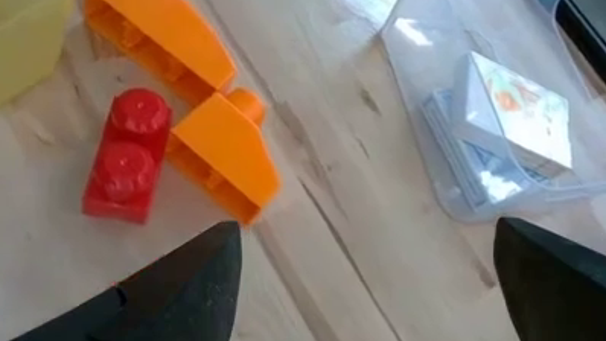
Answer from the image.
[request] For this image, determine the depth of the red brick at column 125, row 159. A rough figure will do.
[reply] 0.24 metres
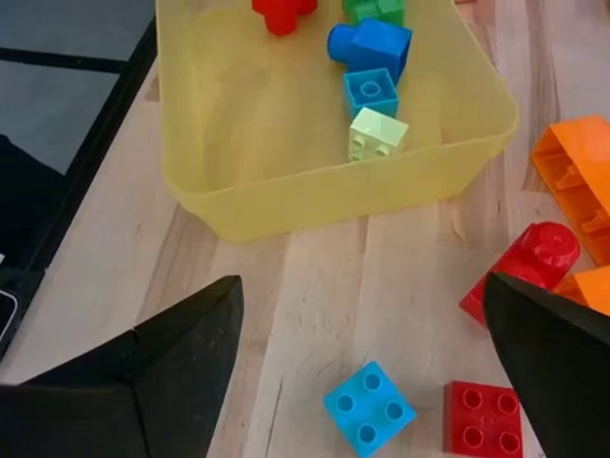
[request] For this image, determine the depth of the spot at pixel column 334, row 319. A rough figure will do.
[reply] 0.23 metres
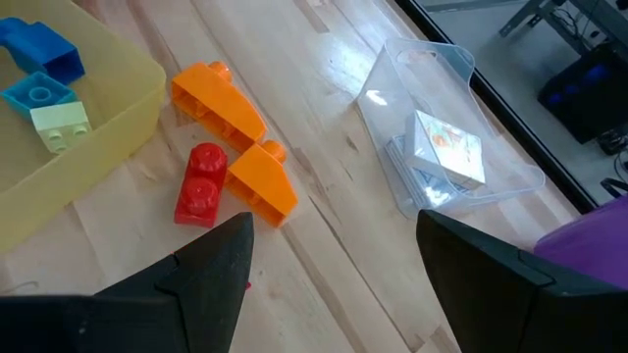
[request] For this image, determine the depth of the spot at pixel column 444, row 115. A rough figure will do.
[reply] 0.45 metres
